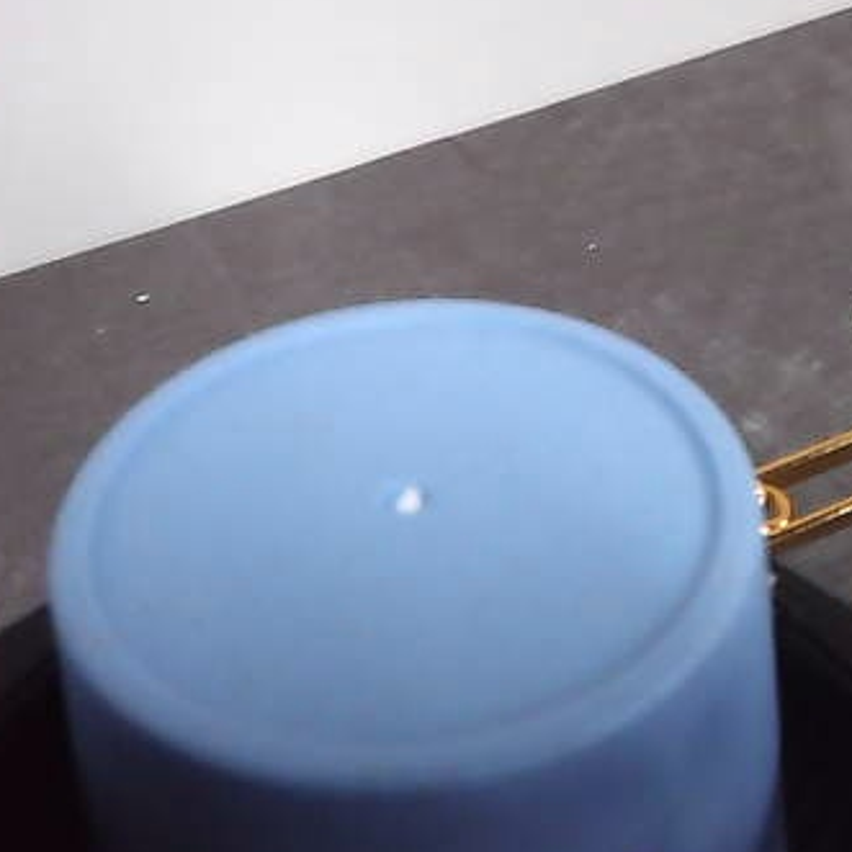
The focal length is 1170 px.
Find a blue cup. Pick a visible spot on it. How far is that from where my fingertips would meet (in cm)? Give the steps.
Where the fingertips would meet: pixel (435, 587), depth ≈ 13.3 cm
Blue cup: pixel (413, 619), depth ≈ 8.4 cm
Forward = object depth - fingertip depth = 8.4 - 13.3 = -4.9 cm
Right of the fingertips ≈ -0.2 cm
Down from the fingertips ≈ -0.8 cm
Total distance = sqrt(forward^2 + right^2 + down^2) = sqrt((-4.9)^2 + (-0.2)^2 + (-0.8)^2) = 5.0 cm
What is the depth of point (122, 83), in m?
0.572
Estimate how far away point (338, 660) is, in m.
0.081
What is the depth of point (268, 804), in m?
0.077
